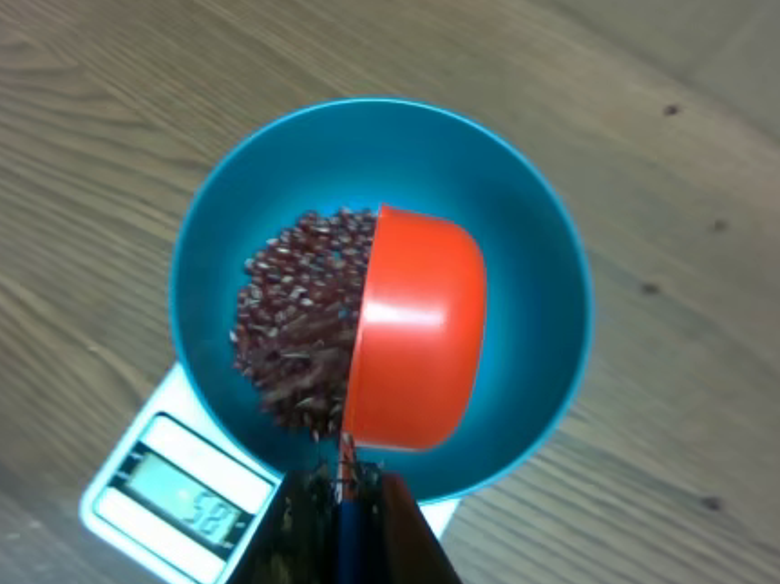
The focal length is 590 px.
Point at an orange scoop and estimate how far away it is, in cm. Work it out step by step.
Pixel: (426, 286)
Opposite edges: (401, 446), (438, 220)
Apparent size = √((438 - 401)² + (446 - 220)²) = 229 px
Physical size ≈ 5.4 cm
Depth = focal length · physical size / apparent size = 590 · 5.4 / 229 = 13.9 cm
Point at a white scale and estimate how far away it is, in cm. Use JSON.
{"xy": [176, 499], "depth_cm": 27.5}
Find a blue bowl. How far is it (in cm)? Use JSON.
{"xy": [357, 152], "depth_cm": 27.5}
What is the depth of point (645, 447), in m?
0.328
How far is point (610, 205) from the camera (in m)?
0.374
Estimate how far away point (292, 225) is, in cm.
29.3
